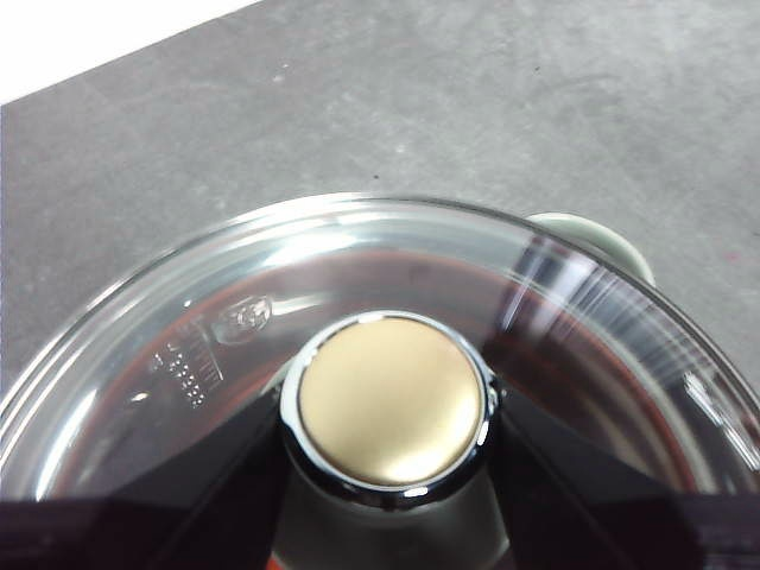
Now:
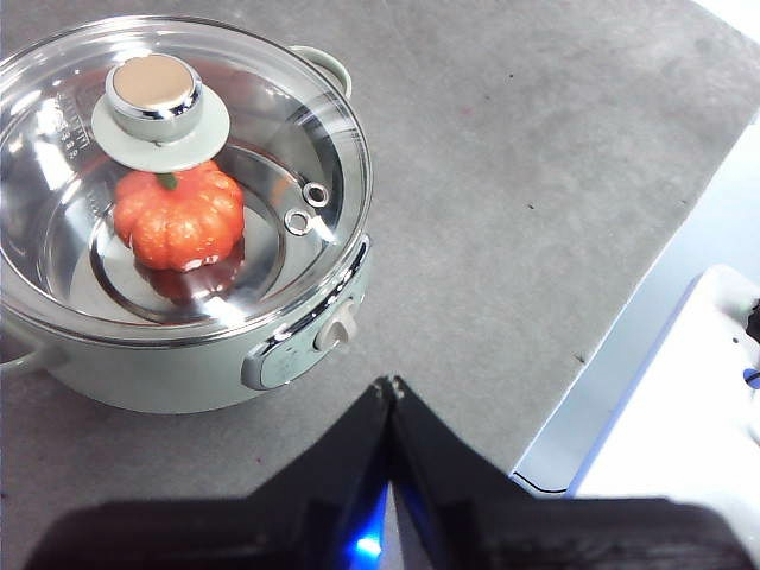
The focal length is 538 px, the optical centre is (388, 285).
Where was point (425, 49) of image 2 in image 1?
[650, 172]
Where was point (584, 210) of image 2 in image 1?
out of view
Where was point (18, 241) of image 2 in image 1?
out of view
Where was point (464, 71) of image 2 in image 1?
[713, 199]
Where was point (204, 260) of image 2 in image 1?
out of view
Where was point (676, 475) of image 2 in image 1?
out of view
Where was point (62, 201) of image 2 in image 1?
hidden
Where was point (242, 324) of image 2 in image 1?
out of view
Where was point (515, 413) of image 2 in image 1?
out of view
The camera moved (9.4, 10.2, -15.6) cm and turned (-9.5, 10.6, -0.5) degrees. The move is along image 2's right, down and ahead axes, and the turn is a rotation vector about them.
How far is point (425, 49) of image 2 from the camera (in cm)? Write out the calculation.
Same point in image 1: (650, 172)
Lens distortion: small
Corrected for the turn = (650, 172) rotated by (9.5, -10.6, 0.5) degrees = (546, 88)
Disparity in x = 546 - 425 = 121 px
Pixels from centre = 546 - 388 = 158 px
Depth = (focal length × move right - pixels from centre × move ahead) / disparity = (538 × 9.4 - 158 × (-15.6)) / 121 = (5057.2 - (-2464.8)) / 121 = 7522 / 121 = 62.2 cm
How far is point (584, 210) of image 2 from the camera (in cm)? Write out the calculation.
Same point in image 1: out of view, so can't triangulate
Depth by eye ≈ 54.8 cm
